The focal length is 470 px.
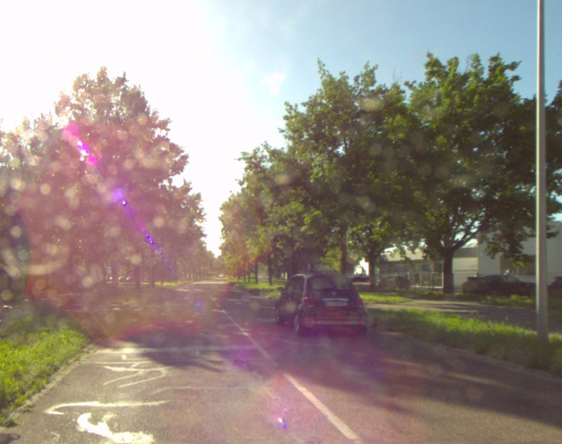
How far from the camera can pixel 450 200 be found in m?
25.0

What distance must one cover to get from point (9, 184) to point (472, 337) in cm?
2887

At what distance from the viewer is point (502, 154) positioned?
2482 centimetres

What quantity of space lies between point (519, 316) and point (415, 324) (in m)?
5.16

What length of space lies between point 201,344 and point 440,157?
15.6 m

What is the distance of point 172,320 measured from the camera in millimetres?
15910

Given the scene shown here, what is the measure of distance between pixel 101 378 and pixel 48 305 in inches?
704

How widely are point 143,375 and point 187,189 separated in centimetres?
3433

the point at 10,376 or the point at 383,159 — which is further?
the point at 383,159

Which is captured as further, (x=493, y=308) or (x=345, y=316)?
(x=493, y=308)

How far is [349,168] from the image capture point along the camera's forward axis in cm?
2087

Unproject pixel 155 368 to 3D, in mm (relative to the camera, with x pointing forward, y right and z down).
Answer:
(7812, -2268, 2590)

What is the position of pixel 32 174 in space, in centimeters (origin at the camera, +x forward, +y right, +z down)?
(3063, -1758, -351)

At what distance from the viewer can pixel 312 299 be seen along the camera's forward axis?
1024cm

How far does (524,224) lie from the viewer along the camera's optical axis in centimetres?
2786

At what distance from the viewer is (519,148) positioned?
2544 cm

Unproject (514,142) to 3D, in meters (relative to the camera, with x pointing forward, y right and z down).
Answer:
(27.16, 11.11, -3.73)

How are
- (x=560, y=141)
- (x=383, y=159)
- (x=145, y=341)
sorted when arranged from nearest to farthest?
(x=145, y=341), (x=383, y=159), (x=560, y=141)

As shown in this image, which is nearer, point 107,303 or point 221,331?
point 221,331

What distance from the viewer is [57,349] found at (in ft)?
28.2

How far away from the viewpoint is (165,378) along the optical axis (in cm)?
701

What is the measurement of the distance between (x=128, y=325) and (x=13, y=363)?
7.44 meters

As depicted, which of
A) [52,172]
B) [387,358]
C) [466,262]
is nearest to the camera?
[387,358]
